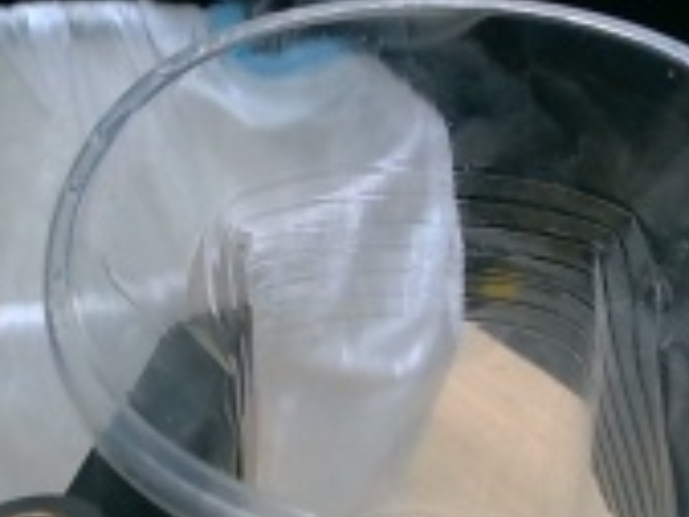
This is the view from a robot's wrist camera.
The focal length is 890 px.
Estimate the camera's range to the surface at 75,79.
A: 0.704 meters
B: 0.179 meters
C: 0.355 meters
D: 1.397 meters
C

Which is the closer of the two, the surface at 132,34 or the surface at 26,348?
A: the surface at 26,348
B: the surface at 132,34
A

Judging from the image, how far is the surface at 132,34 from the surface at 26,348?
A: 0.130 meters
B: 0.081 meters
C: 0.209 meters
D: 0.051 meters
C

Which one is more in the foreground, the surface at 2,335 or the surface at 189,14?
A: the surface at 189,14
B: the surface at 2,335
B

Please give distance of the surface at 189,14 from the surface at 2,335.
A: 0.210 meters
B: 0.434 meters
A

